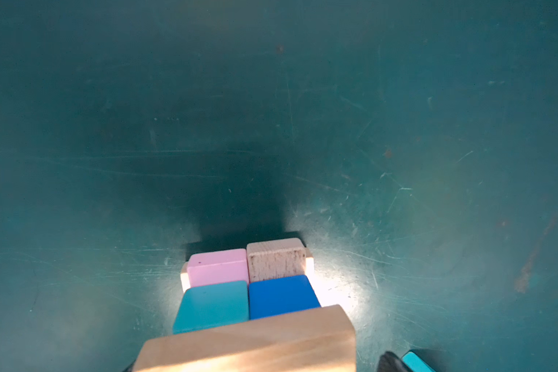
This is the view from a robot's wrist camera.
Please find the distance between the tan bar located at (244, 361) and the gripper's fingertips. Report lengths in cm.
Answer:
The gap is 1.5 centimetres.
